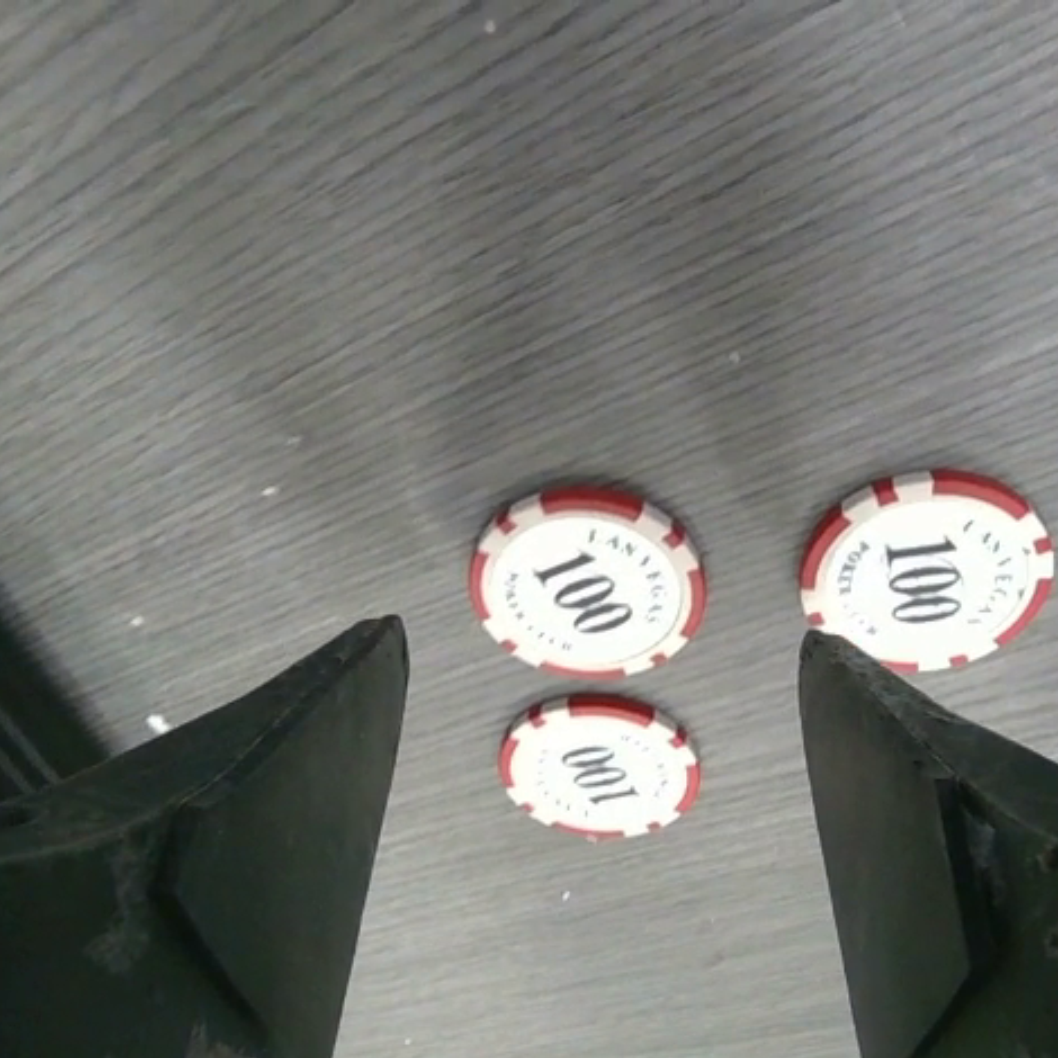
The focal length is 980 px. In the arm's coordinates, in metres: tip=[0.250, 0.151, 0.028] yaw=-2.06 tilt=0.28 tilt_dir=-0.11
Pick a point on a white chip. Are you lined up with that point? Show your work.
White chip: at (586, 568)
Spot straight below the gripper: (609, 582)
Error right in the image ~ -0.004 m
Error up in the image ~ 0.003 m
Image right, in the arm's axes = (cos(yaw), sin(yaw)) = (cos(-2.06), sin(-2.06)) = (-0.470, -0.883)
Image up, in the arm's axes = (-sin(yaw), cos(yaw)) = (0.883, -0.470)
Move = error right * image right + error up * image up = -0.004 * (-0.470, -0.883) + 0.003 * (0.883, -0.470) = (0.005, 0.002) m
Goal = tip + move = (0.250, 0.151) + (0.005, 0.002) = (0.255, 0.153) m
Length of the move = sqrt(0.005**2 + 0.002**2) = 0.005 m
Lined up (within 0.02 m)? 0.005 < 0.02, so yes
